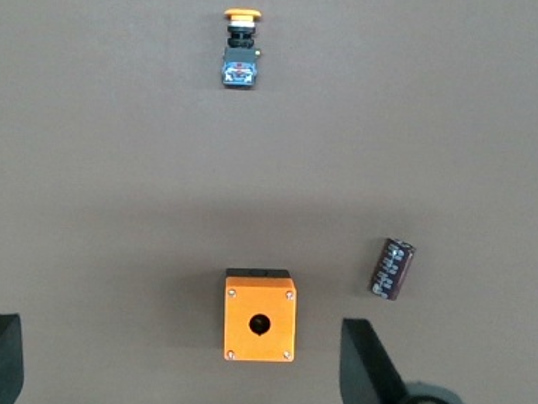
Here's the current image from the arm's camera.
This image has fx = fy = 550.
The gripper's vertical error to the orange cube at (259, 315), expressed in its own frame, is 175 millimeters down.
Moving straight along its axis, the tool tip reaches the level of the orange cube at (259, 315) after 385 millimeters.
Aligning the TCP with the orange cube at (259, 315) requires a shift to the right.
